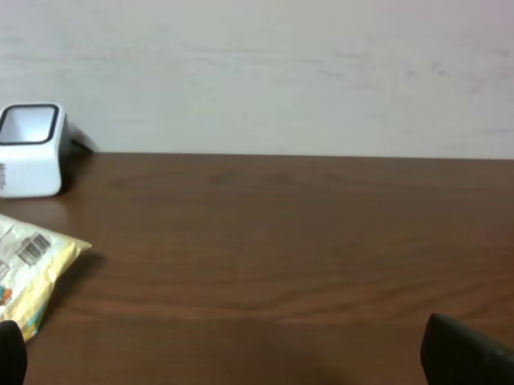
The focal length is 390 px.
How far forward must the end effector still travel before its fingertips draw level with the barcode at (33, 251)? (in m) 0.182 metres
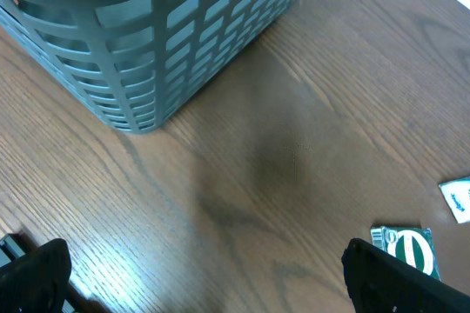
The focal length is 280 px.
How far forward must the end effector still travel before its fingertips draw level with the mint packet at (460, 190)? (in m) 0.232 metres
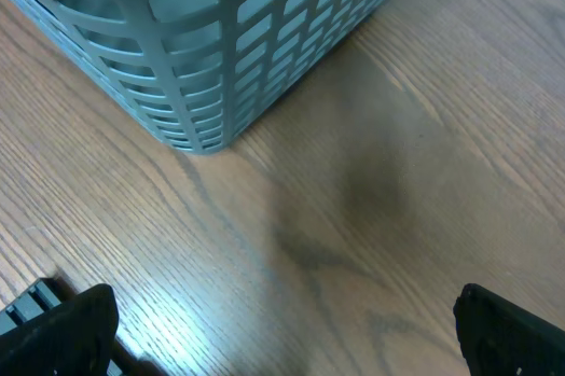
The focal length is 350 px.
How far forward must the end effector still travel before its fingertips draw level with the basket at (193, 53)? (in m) 0.096 metres
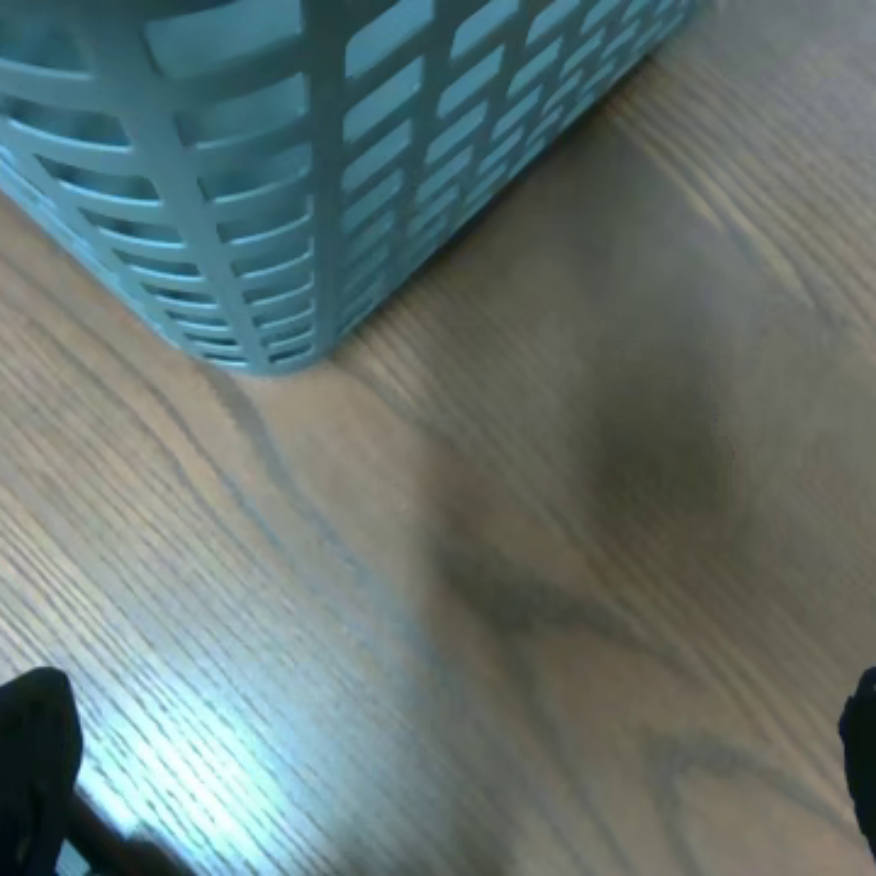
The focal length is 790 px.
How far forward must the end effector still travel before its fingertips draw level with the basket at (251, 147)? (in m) 0.108 metres
